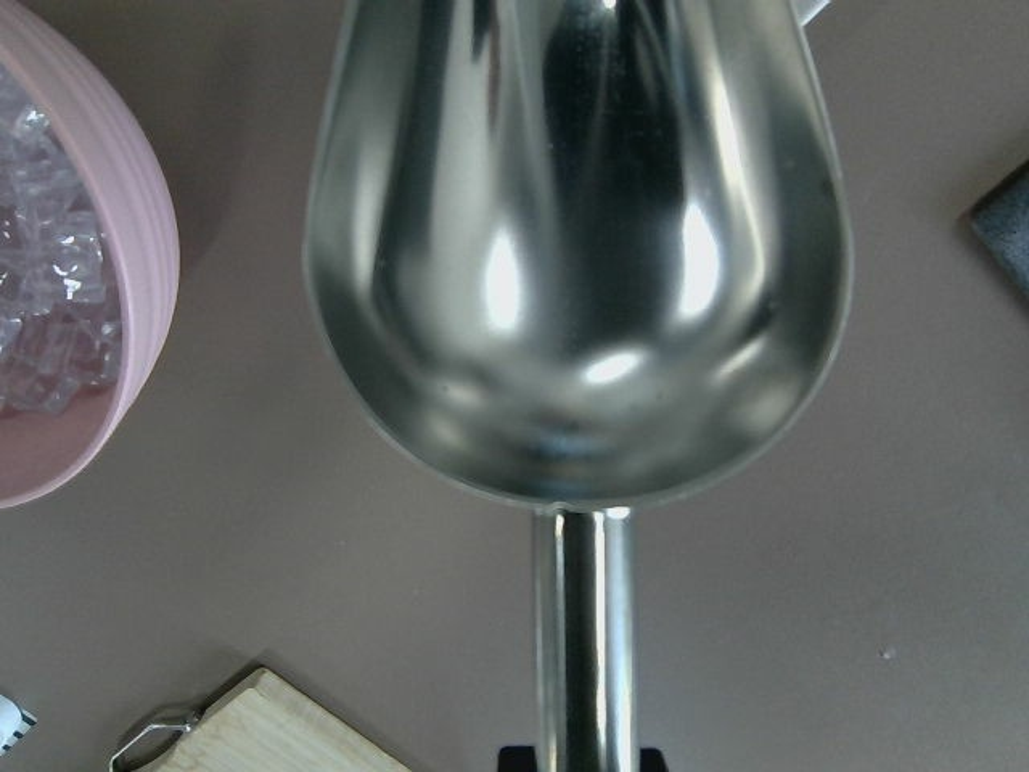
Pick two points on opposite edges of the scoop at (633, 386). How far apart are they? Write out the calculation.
Actual size ≈ 8.5 cm
Opposite edges: (356, 386), (815, 386)
Apparent size = 815 − 356 = 459 px
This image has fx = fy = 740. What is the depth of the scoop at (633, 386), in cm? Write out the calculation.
Distance = focal length × actual size / apparent size = 740 × 8.5 / 459 = 13.7 cm
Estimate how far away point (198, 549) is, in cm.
40.4
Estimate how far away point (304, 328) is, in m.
0.338
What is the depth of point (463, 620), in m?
0.404
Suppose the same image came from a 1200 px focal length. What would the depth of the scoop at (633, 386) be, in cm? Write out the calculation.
Distance = focal length × actual size / apparent size = 1200 × 8.5 / 459 = 22.2 cm
